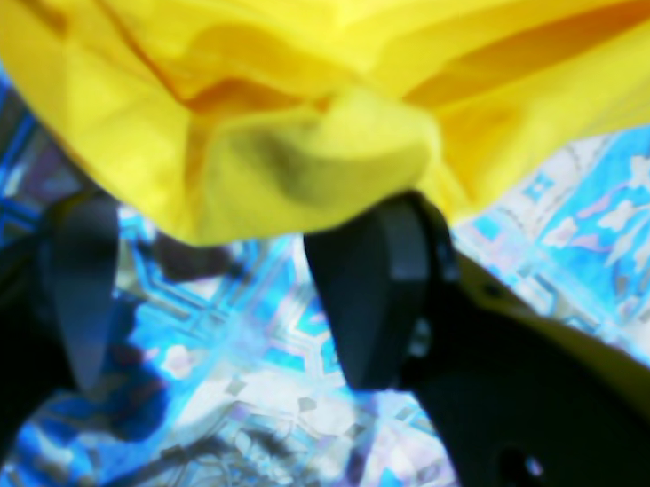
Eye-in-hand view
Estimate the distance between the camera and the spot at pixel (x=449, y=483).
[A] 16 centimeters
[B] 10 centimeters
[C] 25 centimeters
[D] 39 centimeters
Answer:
[C]
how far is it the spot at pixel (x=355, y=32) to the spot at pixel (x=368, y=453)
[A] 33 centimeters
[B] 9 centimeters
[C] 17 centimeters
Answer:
[C]
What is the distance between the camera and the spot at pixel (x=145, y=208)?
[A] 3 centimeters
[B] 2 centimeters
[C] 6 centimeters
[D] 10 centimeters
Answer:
[D]
